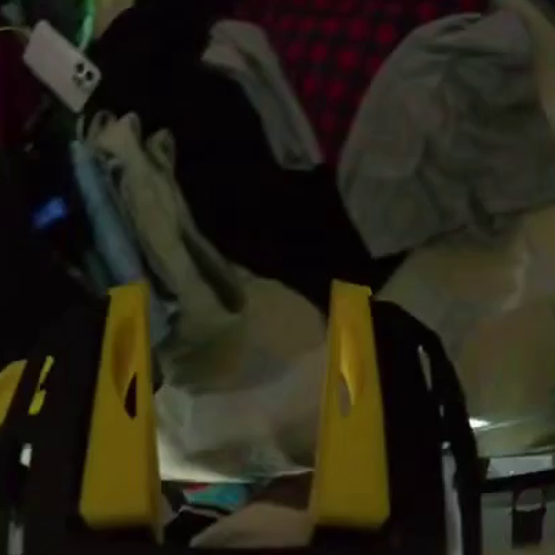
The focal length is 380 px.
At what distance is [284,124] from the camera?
0.23m

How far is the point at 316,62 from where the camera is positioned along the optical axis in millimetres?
210

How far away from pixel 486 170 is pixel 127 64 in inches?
12.05

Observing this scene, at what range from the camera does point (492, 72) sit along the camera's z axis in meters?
0.17

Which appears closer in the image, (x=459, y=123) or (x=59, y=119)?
(x=459, y=123)

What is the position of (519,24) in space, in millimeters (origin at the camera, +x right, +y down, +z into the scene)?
(135, -137, 161)

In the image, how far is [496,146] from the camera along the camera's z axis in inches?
7.16

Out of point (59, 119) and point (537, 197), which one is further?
point (59, 119)

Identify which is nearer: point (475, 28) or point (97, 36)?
point (475, 28)

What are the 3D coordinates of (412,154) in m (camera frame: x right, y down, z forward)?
(0.073, -0.065, 0.194)

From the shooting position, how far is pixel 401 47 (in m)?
0.19

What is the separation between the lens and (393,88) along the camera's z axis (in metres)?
0.19

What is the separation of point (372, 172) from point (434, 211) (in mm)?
40

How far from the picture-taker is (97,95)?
0.34m

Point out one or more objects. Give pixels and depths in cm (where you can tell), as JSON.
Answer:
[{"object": "grey garment", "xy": [445, 135], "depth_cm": 18.7}, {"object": "beige cloth", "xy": [238, 383]}, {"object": "white phone", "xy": [65, 66], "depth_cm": 33.8}]

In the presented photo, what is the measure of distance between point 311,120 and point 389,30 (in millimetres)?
70

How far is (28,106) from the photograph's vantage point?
366mm

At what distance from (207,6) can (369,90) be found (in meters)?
0.15
